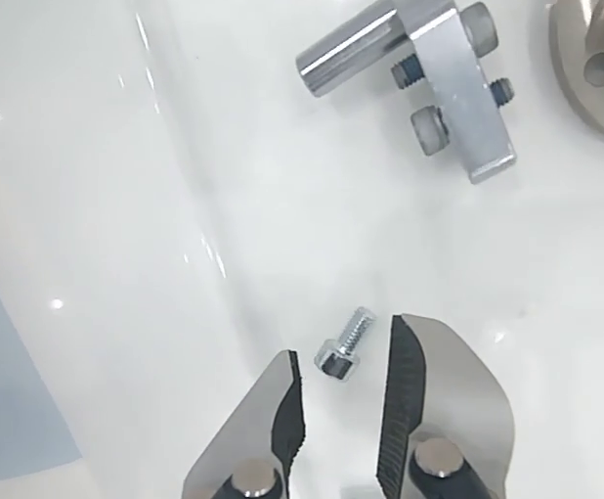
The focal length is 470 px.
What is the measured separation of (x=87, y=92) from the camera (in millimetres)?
152

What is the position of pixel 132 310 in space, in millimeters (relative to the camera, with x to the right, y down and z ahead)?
(-60, 23, 169)

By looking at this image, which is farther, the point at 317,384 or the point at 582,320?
the point at 317,384

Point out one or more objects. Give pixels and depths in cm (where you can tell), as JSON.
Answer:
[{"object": "pin", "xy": [431, 71], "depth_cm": 10.0}, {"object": "clear plastic bin", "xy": [41, 207]}]

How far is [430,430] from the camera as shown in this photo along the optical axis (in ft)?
0.289

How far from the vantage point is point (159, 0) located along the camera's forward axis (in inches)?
5.49

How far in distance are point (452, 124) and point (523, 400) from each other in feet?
0.300

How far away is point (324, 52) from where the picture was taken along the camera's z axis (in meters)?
0.113

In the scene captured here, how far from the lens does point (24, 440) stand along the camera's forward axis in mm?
201

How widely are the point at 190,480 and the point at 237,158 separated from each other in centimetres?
9.1

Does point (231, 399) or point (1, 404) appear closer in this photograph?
point (231, 399)

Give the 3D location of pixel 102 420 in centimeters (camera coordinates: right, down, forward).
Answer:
(-8.1, 6.9, 18.6)

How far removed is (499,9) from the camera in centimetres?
11.6

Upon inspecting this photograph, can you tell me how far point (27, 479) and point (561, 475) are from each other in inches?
8.82

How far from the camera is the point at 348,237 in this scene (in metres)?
0.141

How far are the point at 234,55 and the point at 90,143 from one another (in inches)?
2.12

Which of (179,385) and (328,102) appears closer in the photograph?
(328,102)

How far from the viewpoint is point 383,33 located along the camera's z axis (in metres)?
0.107
